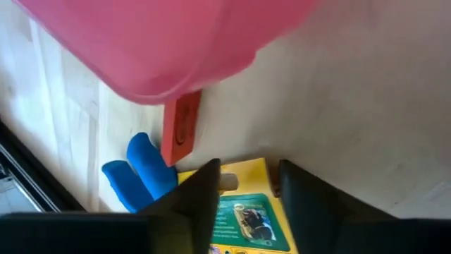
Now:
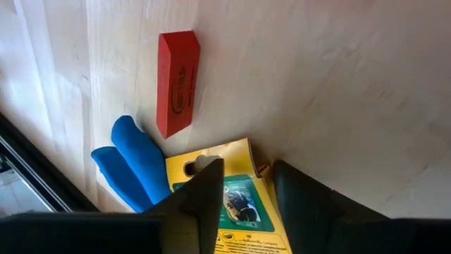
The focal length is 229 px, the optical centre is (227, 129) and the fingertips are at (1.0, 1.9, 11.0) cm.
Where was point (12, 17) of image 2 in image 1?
[27, 44]
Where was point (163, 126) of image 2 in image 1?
[167, 154]
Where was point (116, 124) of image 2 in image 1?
[132, 140]
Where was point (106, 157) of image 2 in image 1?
[116, 171]
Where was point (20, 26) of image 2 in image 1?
[35, 53]
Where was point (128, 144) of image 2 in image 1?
[142, 159]
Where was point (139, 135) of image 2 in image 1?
[152, 151]
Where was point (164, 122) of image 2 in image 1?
[169, 150]
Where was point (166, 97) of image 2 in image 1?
[171, 130]
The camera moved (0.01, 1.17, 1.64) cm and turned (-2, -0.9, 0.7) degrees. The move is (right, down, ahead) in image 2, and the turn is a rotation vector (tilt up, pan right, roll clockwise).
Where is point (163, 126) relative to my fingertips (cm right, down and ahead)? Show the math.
In image 1: (167, 154)
Lens distortion: small
Corrected for the turn = (167, 154) rotated by (2, 0.9, -0.7) degrees = (171, 147)
Parallax in y = 147 - 126 = 21 px
Pixels from centre = 147 - 129 = 18 px
Depth = (focal length · move down - pixels from centre · move ahead) / parallax = (229 · 1.17 - 18 · 1.64) / 21 = (267.93 - 29.52) / 21 = 238.41 / 21 = 11.4 cm
Right of the camera = (x - centre x) · depth / focal length = (163 - 227) · 11.4 / 229 = -3.2 cm
Down from the camera = (y - centre y) · depth / focal length = (126 - 129) · 11.4 / 229 = -0.1 cm
Offset = (right, down, depth) - fingertips = (-3.2, -0.1, 11.4) - (1.0, 1.9, 11.0) = (-4.2, -2.0, 0.4) cm
Is that point where the fingertips would close? no
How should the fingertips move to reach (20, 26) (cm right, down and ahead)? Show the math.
In image 1: (35, 53)
Lens distortion: small
Corrected for the turn = (35, 53) rotated by (2, 0.9, -0.7) degrees = (38, 47)
Parallax in y = 47 - 26 = 21 px
Pixels from centre = 47 - 129 = -82 px
Depth = (focal length · move down - pixels from centre · move ahead) / parallax = (229 · 1.17 - (-82) · 1.64) / 21 = (267.93 - (-134.48)) / 21 = 402.41 / 21 = 19.2 cm
Right of the camera ≈ -17.6 cm
Down from the camera ≈ -8.7 cm
Offset = (right, down, depth) - fingertips = (-17.6, -8.7, 19.2) - (1.0, 1.9, 11.0) = (-18.6, -10.6, 8.2) cm
Is that point where the fingertips would close? no
